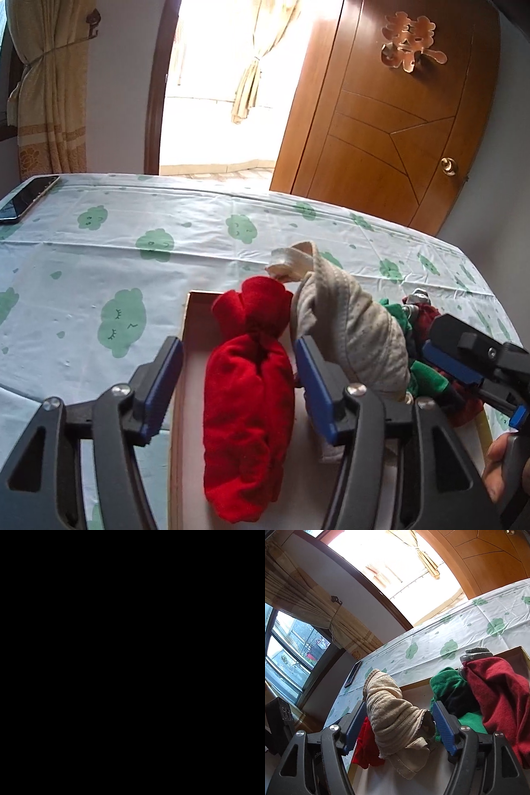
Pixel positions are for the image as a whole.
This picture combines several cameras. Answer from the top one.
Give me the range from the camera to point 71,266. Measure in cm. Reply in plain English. Around 20.9 centimeters.
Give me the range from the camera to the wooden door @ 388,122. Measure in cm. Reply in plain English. Around 91.3 centimeters.
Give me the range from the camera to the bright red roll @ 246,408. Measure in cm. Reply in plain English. Around 10.9 centimeters.
